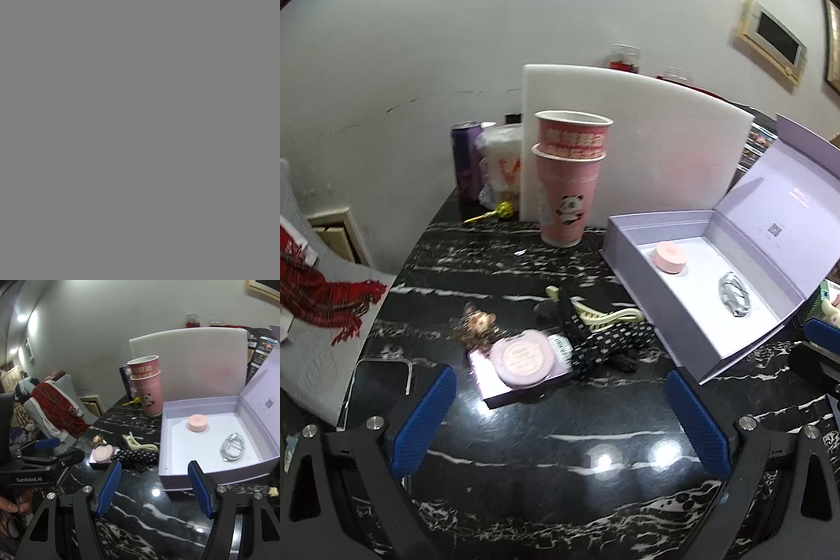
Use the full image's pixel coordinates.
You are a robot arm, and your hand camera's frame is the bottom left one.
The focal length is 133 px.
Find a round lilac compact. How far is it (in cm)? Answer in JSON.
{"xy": [102, 453], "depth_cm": 29.4}
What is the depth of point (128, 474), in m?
0.270
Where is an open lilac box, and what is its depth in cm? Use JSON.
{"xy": [232, 478], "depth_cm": 18.7}
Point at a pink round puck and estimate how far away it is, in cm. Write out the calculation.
Location: (197, 422)
Edge pixels: (187, 423), (208, 423)
Apparent span = 208 - 187 = 21 px
Real span ≈ 5.1 cm
Distance = focal length * real span / apparent span = 133 * 5.1 / 21 = 32.3 cm
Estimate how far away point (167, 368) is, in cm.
35.8
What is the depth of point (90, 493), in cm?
6.9
